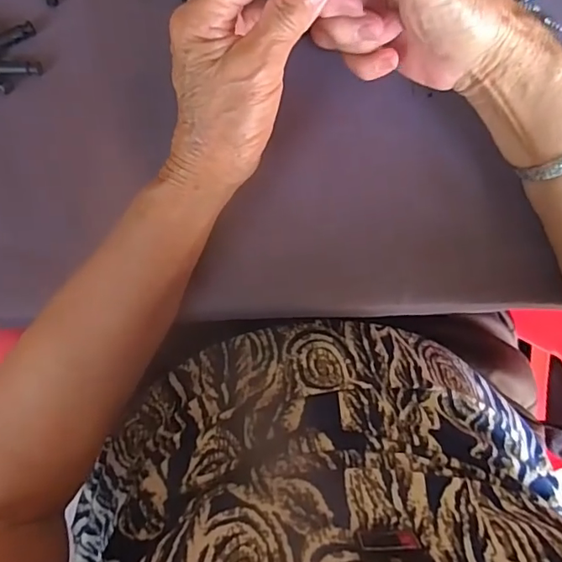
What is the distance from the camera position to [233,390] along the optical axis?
328 mm

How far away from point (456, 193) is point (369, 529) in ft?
0.63

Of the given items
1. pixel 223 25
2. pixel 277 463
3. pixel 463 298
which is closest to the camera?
pixel 223 25

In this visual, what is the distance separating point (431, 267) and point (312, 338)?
8.9cm

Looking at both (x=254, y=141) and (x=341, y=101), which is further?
(x=341, y=101)

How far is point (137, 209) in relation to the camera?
25.4 cm

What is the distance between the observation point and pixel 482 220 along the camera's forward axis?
31.9cm

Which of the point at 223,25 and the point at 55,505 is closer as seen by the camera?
the point at 223,25

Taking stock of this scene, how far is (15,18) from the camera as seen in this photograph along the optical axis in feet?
0.95

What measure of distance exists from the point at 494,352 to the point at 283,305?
0.629ft

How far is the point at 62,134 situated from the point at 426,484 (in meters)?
0.28

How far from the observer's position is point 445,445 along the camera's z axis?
0.30 meters

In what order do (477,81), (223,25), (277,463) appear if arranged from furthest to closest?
1. (277,463)
2. (477,81)
3. (223,25)

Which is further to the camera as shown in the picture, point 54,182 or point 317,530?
point 54,182

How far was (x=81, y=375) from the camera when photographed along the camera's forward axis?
0.860 feet

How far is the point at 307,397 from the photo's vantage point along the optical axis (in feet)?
1.01

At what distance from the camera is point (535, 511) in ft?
0.87

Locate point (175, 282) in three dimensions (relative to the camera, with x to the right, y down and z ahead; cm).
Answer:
(-5.8, 0.0, 27.8)

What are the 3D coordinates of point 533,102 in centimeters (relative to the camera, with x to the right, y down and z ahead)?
(12.5, -8.9, 24.8)

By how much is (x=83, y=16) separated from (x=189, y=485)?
0.933 feet

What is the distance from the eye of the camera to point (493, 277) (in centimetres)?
32.5

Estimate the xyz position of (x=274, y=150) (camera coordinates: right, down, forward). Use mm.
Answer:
(-4, -80, 304)

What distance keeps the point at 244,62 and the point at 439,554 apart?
0.23 meters
